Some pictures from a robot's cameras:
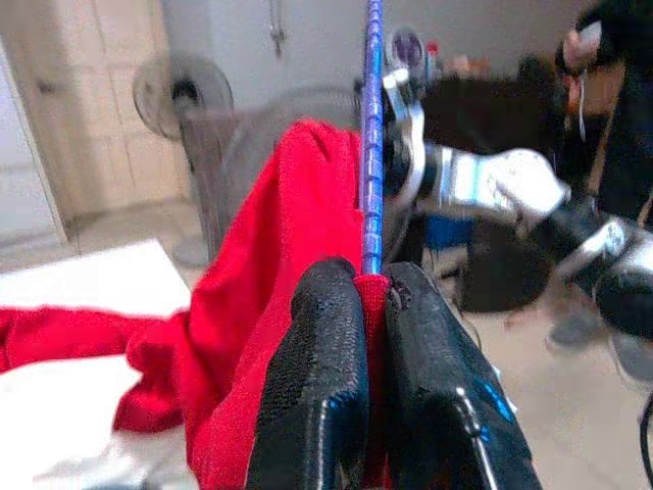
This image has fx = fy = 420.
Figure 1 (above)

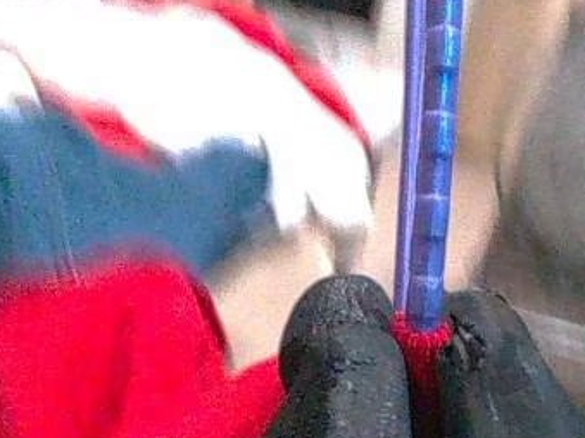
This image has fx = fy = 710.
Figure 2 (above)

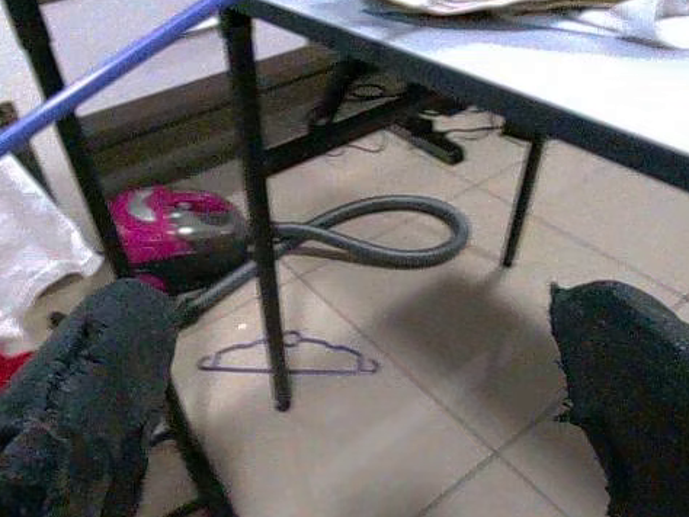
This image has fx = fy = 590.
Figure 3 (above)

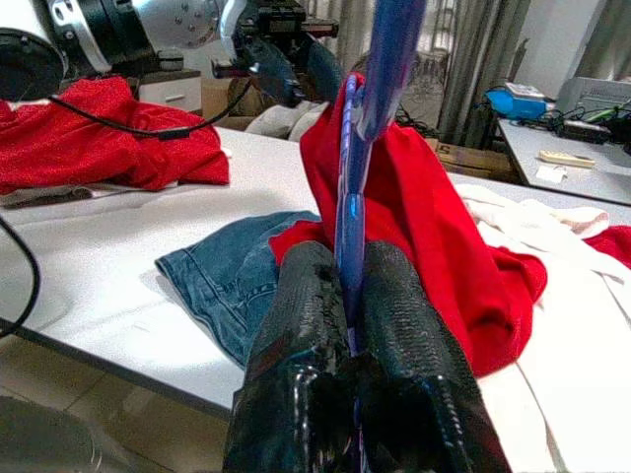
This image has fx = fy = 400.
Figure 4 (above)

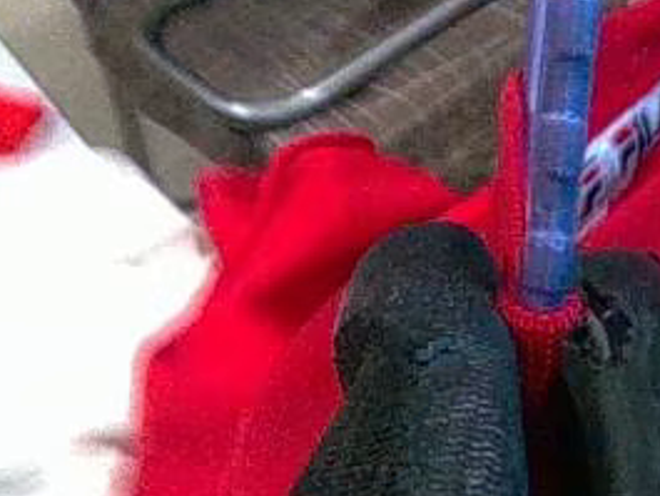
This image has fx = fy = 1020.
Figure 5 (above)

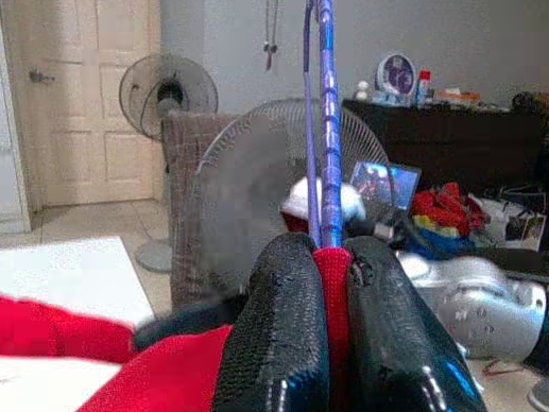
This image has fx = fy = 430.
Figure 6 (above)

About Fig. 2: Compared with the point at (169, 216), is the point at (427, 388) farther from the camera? No.
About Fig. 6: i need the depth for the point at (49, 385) It's about 33.5 cm away.
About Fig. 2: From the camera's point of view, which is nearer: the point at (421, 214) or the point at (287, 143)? The point at (421, 214) sits closer.
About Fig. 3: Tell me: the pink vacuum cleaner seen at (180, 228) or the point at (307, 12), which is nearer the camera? The point at (307, 12) is the nearer one.
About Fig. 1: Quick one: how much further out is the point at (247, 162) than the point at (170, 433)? About 48.2 cm further away.
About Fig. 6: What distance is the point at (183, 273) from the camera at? Estimated at 98.7 cm.
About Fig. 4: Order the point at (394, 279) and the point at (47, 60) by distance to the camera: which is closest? The point at (394, 279), it seems.
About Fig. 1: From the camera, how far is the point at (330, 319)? 6.8 cm, roughly.
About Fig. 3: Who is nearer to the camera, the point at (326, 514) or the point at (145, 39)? Should be the point at (145, 39).
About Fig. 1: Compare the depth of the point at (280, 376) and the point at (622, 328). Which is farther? The point at (622, 328) sits farther back.
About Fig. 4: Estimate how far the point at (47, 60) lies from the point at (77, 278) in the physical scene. 21.7 cm
